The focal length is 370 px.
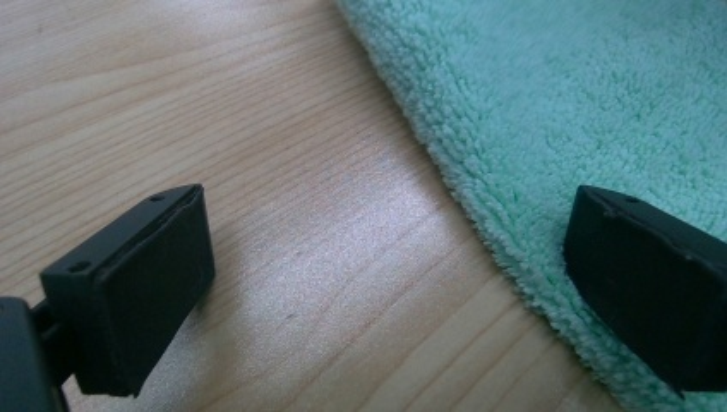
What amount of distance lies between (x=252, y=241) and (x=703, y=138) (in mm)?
129

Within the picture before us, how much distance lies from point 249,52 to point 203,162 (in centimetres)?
4.4

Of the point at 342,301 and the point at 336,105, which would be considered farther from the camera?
the point at 336,105

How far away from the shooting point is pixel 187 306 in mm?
76

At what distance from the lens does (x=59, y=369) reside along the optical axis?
55 mm

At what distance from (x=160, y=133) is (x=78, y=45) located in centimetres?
5.0

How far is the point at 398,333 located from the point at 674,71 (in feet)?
0.389

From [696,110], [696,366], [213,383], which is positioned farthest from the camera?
[696,110]

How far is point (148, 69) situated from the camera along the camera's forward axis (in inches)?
4.80

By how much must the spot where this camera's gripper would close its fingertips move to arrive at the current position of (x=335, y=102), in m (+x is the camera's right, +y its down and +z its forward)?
(-0.014, -0.028, 0.011)

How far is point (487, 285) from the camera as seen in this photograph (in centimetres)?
9.6

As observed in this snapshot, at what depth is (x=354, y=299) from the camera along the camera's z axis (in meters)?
0.094

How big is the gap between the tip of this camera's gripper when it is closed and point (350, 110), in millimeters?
29

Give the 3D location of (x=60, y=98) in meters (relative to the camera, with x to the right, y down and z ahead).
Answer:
(-0.095, -0.034, 0.116)

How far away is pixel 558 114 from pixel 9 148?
16.0 cm

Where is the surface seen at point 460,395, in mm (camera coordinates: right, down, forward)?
(22, 44, 86)

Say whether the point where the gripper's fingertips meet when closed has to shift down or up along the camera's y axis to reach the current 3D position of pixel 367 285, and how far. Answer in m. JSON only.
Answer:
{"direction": "down", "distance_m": 0.025}

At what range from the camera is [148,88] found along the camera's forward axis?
0.119m

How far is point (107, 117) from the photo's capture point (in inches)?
4.48

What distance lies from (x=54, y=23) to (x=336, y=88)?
4.05 inches

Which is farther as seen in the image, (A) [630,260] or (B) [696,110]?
(B) [696,110]

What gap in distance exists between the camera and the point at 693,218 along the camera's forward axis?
9.3cm

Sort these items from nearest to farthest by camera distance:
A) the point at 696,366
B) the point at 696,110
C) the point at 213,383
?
1. the point at 696,366
2. the point at 213,383
3. the point at 696,110

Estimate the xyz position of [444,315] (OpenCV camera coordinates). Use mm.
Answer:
(20, 27, 93)

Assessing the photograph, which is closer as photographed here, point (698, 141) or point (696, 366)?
point (696, 366)

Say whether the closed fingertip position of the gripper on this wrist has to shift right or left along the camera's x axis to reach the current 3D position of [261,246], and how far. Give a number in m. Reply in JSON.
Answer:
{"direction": "left", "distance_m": 0.032}

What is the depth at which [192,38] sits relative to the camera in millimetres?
128
